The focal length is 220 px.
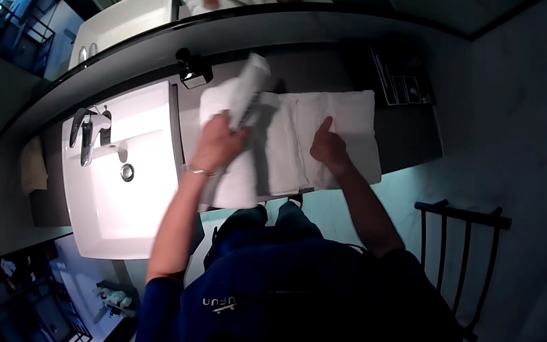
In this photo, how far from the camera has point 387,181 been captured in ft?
3.44

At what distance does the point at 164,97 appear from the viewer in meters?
0.49

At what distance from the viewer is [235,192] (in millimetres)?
392

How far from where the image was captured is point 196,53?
0.48 m

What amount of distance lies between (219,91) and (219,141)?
0.14 meters

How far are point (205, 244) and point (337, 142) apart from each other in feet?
1.49

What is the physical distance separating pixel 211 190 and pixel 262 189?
0.544ft

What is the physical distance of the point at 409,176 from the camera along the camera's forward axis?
0.88m

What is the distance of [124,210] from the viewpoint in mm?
616

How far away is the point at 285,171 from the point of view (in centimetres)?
53.8

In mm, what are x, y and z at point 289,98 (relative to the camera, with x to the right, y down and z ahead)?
(41, -189, 539)

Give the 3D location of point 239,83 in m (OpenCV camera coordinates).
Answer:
(-0.059, -0.151, 0.350)

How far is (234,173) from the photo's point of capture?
380mm

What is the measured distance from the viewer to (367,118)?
1.669ft

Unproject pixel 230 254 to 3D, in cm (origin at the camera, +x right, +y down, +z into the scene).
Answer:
(-6.3, 12.3, 29.7)

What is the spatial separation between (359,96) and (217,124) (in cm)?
37.5

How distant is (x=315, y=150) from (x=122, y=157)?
613 mm
